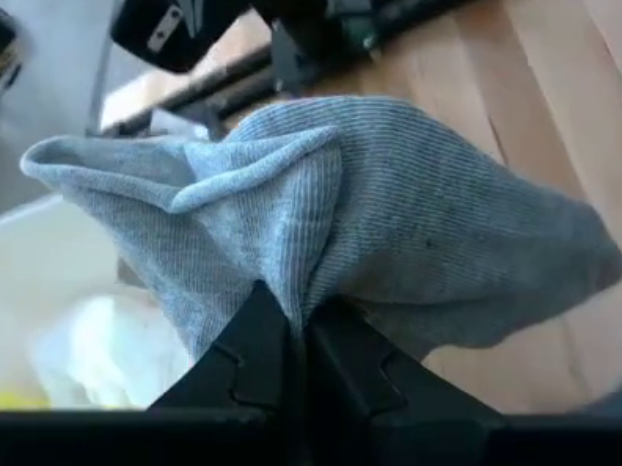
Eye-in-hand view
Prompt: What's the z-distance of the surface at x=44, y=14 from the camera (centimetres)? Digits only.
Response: 356.5

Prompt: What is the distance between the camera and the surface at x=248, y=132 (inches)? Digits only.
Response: 4.2

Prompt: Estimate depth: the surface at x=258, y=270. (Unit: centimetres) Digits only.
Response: 10.2

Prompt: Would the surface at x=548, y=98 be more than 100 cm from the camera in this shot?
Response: No

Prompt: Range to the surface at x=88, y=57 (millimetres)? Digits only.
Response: 2877

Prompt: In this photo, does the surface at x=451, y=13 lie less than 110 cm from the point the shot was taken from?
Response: Yes

